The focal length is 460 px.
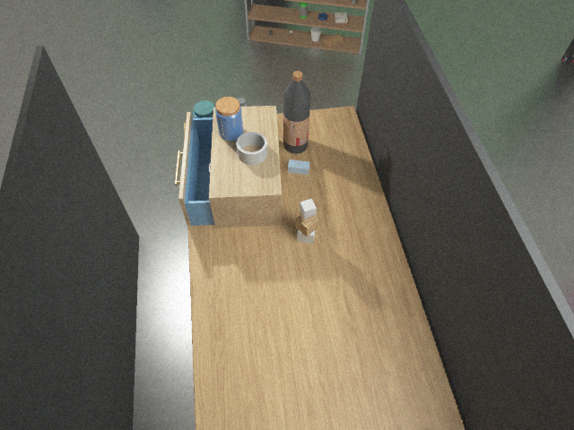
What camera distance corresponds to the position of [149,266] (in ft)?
7.189

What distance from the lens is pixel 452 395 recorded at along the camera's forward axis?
115.9 cm

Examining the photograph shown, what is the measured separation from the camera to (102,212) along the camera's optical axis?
1.751 metres

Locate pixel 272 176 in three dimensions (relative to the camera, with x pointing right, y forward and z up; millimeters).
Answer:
(-44, 1357, 114)

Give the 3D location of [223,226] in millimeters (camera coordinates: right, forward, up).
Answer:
(-199, 1437, -34)

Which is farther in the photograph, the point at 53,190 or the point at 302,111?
the point at 302,111

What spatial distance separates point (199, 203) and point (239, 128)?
10.48 inches

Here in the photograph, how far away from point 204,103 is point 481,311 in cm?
110.8

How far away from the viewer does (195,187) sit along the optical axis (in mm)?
1497

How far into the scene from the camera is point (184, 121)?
2746mm

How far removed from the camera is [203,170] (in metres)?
1.566

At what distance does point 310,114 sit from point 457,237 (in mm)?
863

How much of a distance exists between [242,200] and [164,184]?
1.269 m

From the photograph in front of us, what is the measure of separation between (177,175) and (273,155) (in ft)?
1.046

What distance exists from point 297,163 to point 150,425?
1.178 metres

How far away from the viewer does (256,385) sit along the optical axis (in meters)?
1.172

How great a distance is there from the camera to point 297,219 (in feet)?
4.416

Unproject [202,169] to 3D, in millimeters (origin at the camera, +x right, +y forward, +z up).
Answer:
(-291, 1569, 156)

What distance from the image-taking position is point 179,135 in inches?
105.48
